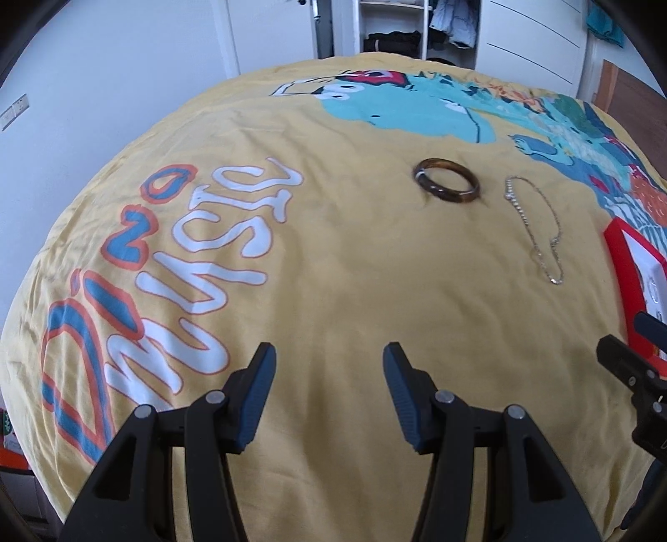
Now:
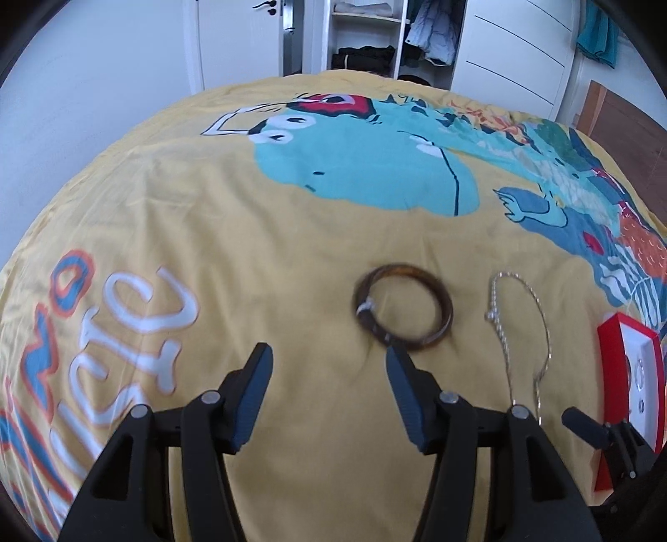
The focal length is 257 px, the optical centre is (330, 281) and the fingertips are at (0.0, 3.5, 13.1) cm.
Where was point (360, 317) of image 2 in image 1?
[419, 179]
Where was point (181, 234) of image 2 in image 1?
[279, 143]
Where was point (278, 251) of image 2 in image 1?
[356, 150]
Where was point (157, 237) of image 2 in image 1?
[259, 145]
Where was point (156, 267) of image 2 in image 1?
[264, 157]
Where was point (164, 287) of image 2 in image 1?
[273, 166]
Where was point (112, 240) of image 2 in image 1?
[211, 153]
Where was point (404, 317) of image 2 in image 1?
[447, 182]
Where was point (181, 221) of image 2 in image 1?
[277, 137]
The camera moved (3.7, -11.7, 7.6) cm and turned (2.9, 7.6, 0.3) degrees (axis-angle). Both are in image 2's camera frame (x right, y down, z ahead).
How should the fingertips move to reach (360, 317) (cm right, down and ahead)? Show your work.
Match in image 1: (419, 179)
Lens distortion: too large to triangulate
Depth by eye ≈ 17.8 cm
Right of the camera = (x − centre x) × depth ÷ focal length = (360 − 330) × 17.8 ÷ 257 = 2.1 cm
Down from the camera = (y − centre y) × depth ÷ focal length = (317 − 281) × 17.8 ÷ 257 = 2.5 cm
Offset = (right, down, depth) − fingertips = (2.1, 2.5, 17.8) − (0.0, 3.5, 13.1) = (2.1, -1.0, 4.7) cm
Between the fingers? no
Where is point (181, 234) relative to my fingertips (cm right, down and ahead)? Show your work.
Match in image 1: (279, 143)
Lens distortion: too large to triangulate
Depth by eye ≈ 21.3 cm
Right of the camera ≈ -14.2 cm
Down from the camera ≈ -4.5 cm
Offset = (right, down, depth) − fingertips = (-14.2, -4.5, 21.3) − (0.0, 3.5, 13.1) = (-14.2, -8.0, 8.2) cm
Between the fingers? no
